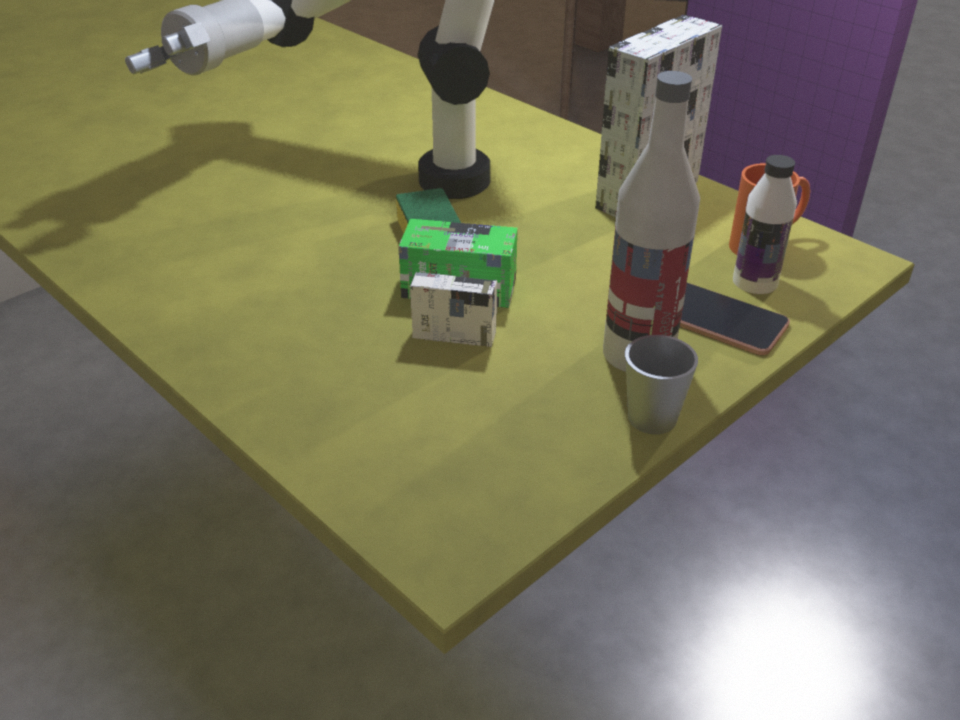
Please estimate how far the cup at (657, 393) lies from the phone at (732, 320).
About 0.22 m.

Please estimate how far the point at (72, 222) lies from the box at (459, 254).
About 0.53 m.

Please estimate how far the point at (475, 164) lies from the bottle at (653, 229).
About 0.45 m.

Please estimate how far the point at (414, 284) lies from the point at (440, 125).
About 0.33 m.

